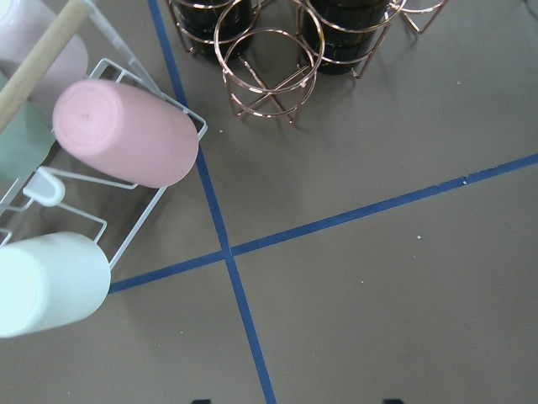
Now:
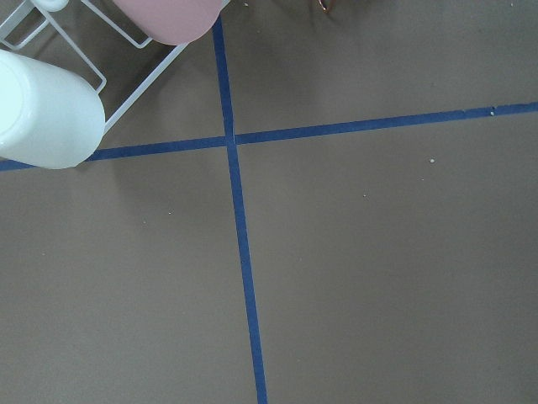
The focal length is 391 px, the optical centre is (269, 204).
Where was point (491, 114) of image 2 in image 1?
[464, 183]
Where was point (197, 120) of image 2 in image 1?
[194, 241]
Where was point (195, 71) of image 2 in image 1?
[185, 197]
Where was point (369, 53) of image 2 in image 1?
[339, 151]
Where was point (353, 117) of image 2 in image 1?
[336, 211]
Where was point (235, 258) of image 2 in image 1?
[251, 366]
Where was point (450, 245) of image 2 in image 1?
[455, 314]
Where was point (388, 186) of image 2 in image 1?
[383, 268]
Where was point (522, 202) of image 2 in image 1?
[515, 259]
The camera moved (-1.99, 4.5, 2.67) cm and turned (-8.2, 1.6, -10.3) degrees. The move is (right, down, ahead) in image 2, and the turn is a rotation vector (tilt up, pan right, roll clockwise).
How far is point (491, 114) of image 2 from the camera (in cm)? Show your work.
In image 1: (464, 183)
Lens distortion: small
With the camera's turn undone = (464, 183) rotated by (8.2, -1.6, 10.3) degrees = (458, 162)
Shift in y = 162 − 114 = 48 px
Pixels from centre = 162 − 204 = -42 px
Depth = (focal length × move down − pixels from centre × move ahead) / shift = (391 × 4.5 − (-42) × 2.67) / 48 = (1759.5 − (-112.14)) / 48 = 1871.64 / 48 = 39.0 cm
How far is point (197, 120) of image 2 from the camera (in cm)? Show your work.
In image 1: (194, 241)
Lens distortion: small
With the camera's turn undone = (194, 241) rotated by (8.2, -1.6, 10.3) degrees = (182, 170)
Shift in y = 170 − 120 = 50 px
Pixels from centre = 170 − 204 = -34 px
Depth = (focal length × move down − pixels from centre × move ahead) / shift = (391 × 4.5 − (-34) × 2.67) / 50 = (1759.5 − (-90.78)) / 50 = 1850.28 / 50 = 37.0 cm
